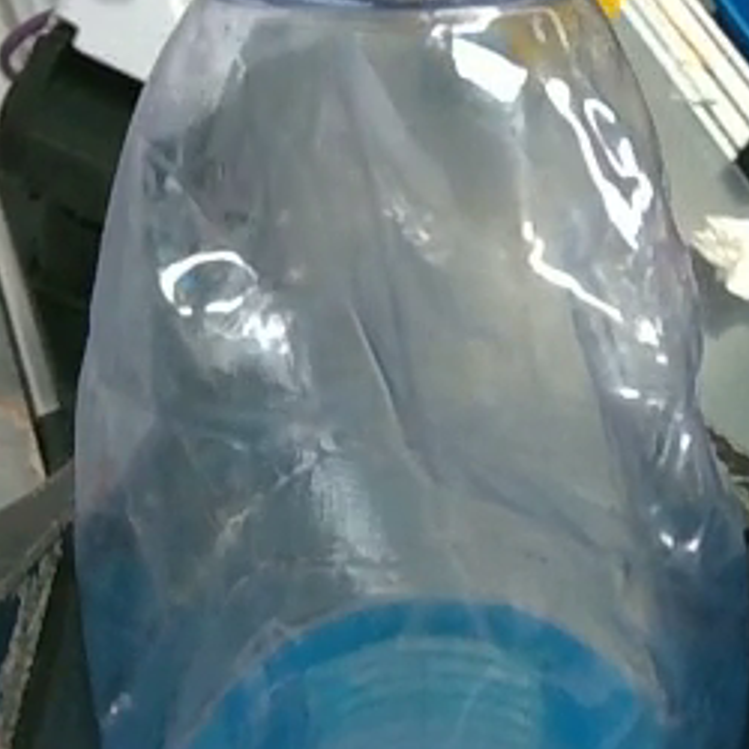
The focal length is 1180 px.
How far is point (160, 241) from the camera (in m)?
0.091
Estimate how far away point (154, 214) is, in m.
0.092
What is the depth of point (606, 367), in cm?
8.9
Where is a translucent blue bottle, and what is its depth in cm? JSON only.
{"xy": [411, 576], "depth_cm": 8.5}
